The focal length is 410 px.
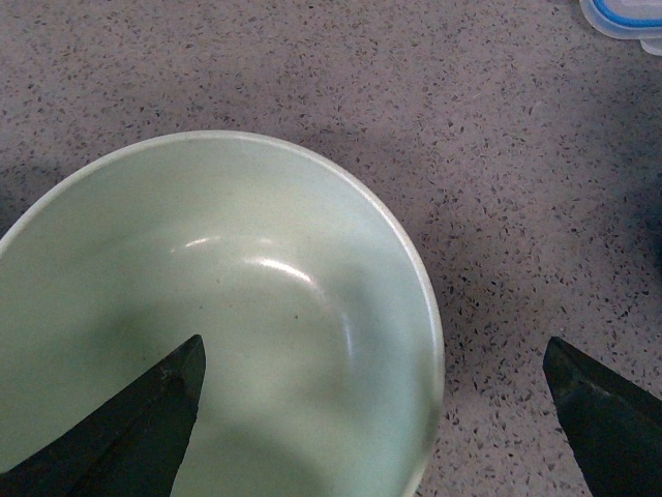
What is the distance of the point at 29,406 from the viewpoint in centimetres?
11.8

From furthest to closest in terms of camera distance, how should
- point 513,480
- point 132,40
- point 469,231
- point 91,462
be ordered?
point 132,40 → point 469,231 → point 513,480 → point 91,462

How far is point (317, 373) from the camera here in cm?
15.5

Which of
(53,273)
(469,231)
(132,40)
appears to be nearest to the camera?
(53,273)

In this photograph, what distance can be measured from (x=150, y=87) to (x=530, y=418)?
0.213 meters

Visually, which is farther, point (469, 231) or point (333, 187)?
point (469, 231)

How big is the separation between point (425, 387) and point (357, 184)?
0.058m

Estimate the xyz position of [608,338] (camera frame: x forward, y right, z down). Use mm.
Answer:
(162, 110, 34)

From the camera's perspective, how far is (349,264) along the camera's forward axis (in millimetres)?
146

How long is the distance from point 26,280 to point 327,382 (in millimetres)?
101

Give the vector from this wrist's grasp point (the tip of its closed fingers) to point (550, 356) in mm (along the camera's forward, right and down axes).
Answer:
(-2, 45, 2)

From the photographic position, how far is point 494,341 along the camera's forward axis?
160mm

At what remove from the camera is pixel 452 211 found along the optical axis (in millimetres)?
175

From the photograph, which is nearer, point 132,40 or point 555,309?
point 555,309

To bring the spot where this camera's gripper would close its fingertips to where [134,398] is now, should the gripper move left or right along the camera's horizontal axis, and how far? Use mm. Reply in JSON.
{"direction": "left", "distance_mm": 44}

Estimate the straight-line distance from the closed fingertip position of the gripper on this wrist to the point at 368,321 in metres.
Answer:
0.055

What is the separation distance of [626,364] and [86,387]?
199 millimetres

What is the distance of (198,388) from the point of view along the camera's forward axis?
9.7cm

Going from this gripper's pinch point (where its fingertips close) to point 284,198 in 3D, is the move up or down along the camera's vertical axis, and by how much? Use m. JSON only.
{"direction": "up", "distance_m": 0.041}

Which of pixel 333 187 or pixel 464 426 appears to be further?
pixel 464 426

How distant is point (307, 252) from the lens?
159 millimetres

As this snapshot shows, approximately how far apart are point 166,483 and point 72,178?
8.4cm

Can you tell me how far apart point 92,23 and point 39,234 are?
0.142 meters

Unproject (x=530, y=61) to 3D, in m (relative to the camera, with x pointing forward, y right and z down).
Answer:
(0.198, 0.096, -0.093)

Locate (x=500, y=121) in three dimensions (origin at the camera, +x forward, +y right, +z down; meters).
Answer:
(0.188, 0.077, -0.060)

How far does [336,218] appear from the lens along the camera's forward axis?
13.4 centimetres

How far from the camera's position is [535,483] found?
146 mm
